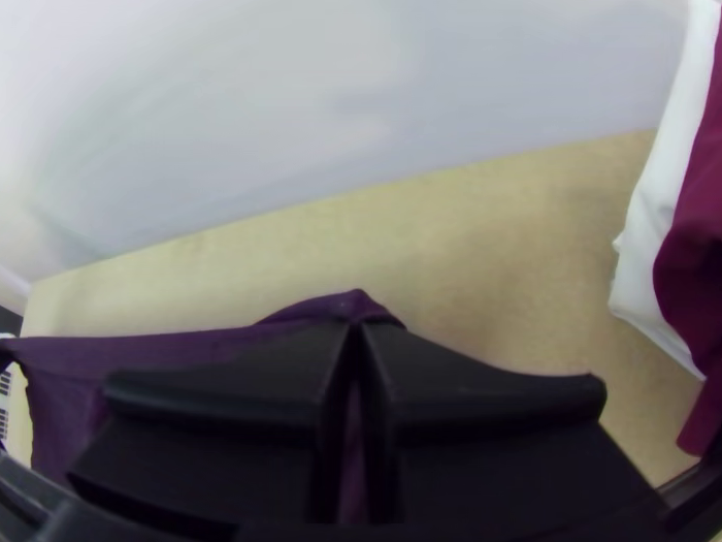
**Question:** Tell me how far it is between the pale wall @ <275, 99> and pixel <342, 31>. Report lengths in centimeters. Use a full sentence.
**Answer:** The pale wall @ <275, 99> and pixel <342, 31> are 8.4 cm apart.

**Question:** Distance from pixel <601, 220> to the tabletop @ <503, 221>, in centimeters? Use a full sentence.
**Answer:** The tabletop @ <503, 221> and pixel <601, 220> are 5.8 cm apart.

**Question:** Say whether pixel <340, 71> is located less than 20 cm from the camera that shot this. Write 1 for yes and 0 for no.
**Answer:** 0

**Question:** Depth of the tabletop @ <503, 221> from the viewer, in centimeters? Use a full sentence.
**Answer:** From the lens, the tabletop @ <503, 221> is about 18.5 cm away.

